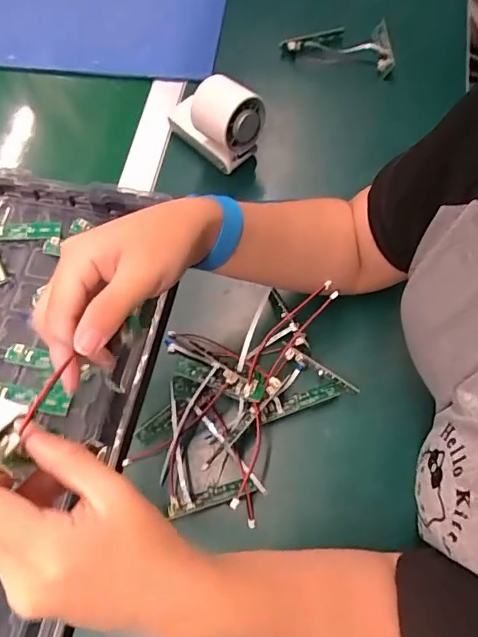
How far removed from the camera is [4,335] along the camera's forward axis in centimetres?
45.0

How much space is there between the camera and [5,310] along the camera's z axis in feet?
1.53

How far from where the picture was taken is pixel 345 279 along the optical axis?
1.347 feet

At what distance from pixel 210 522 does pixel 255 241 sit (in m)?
0.24

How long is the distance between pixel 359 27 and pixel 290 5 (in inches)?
4.61

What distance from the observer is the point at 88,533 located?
0.19 m

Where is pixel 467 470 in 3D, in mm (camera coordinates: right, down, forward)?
(143, 95, 288)

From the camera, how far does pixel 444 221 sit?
32.6cm

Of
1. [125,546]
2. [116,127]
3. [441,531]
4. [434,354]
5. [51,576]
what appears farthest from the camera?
[116,127]

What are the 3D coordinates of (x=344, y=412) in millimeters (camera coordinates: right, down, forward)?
(97, 86, 424)

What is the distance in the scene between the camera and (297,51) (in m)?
0.61

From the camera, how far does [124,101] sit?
2.250 ft

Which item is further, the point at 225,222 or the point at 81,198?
the point at 81,198

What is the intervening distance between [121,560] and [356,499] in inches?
9.62

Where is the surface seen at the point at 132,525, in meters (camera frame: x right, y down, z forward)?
(-0.048, 0.093, 0.208)

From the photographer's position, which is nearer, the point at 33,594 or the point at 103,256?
the point at 33,594

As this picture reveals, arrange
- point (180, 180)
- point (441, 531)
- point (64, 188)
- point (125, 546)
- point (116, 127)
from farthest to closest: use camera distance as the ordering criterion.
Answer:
point (116, 127) > point (180, 180) > point (64, 188) > point (441, 531) > point (125, 546)

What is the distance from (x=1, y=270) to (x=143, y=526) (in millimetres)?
358

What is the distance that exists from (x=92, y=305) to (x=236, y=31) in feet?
1.91

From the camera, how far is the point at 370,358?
0.43m

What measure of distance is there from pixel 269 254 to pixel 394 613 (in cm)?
26.6

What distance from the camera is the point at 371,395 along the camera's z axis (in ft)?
1.39

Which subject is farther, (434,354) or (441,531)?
(434,354)
